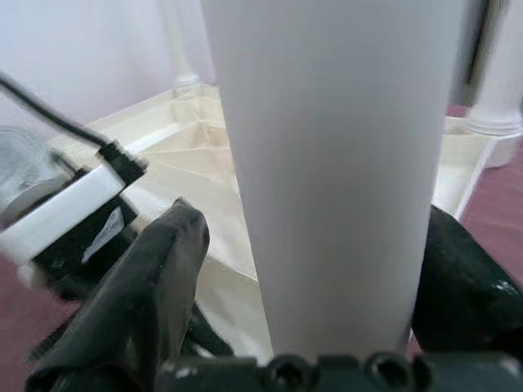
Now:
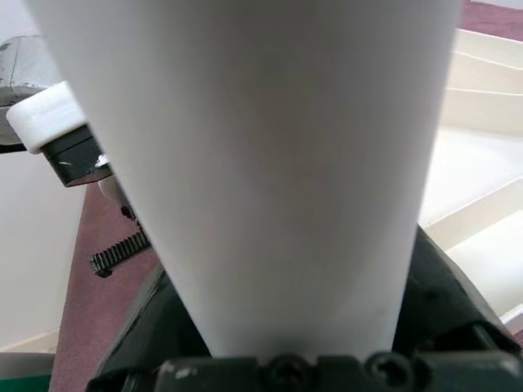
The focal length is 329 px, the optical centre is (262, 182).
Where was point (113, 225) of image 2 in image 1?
[31, 320]
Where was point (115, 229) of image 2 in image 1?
[36, 324]
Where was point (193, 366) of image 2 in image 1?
on the gripper
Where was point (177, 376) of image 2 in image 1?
on the gripper
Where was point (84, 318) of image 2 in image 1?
out of view
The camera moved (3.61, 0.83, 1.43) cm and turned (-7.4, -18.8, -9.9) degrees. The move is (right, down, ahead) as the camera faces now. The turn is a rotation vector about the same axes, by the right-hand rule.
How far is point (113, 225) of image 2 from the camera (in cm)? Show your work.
Same point in image 1: (31, 320)
Lens distortion: small
Without the rotation = (31, 320) rotated by (7.4, 18.8, 9.9) degrees = (158, 230)
Disparity in x = 158 − 113 = 45 px
Pixels from centre = 158 − 262 = -104 px
Depth = (focal length × move right − pixels from centre × move ahead) ÷ disparity = (329 × 3.61 − (-104) × 1.43) ÷ 45 = (1187.69 − (-148.72)) ÷ 45 = 1336.41 ÷ 45 = 29.7 cm
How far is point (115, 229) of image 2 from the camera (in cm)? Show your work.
Same point in image 1: (36, 324)
Lens distortion: too large to triangulate
Depth by eye ≈ 30.2 cm
